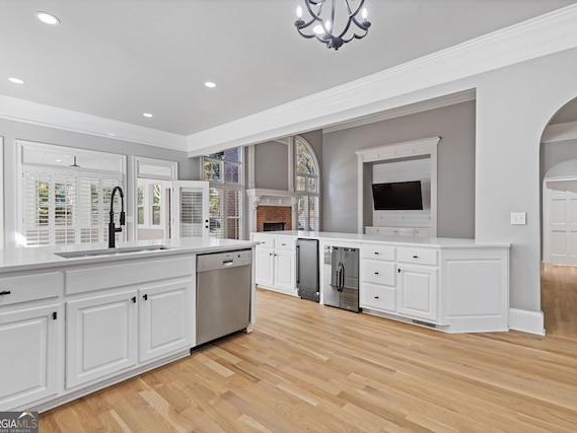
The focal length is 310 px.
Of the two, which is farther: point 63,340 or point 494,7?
point 494,7

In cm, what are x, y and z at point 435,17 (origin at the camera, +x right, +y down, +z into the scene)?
(121, -163, 249)

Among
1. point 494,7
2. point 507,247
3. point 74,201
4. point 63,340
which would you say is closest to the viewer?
point 63,340

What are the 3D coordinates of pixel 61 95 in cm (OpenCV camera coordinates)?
(-295, -157, 413)

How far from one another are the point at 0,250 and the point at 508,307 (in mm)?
4193

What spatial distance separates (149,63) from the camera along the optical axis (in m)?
3.27

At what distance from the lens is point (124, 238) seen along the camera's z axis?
5.27m

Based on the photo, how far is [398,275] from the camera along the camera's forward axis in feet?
10.6

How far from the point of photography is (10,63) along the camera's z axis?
3.27 meters

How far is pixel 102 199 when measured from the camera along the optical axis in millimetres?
5077

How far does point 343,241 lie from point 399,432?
2291 mm

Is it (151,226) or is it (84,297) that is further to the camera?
(151,226)

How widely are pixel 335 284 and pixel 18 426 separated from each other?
3061mm

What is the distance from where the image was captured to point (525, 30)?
8.64 ft

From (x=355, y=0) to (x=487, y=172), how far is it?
2005 millimetres

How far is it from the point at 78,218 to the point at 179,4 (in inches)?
148

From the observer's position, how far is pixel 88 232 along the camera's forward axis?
4921 millimetres

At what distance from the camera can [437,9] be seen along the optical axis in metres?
2.40

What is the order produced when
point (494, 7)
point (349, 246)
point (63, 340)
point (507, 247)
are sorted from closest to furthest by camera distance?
1. point (63, 340)
2. point (494, 7)
3. point (507, 247)
4. point (349, 246)

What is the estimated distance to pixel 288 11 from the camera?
2.43m

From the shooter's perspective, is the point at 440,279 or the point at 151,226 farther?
the point at 151,226

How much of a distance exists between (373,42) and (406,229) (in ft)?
14.6

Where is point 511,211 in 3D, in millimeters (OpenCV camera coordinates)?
(2108, -47, 2848)
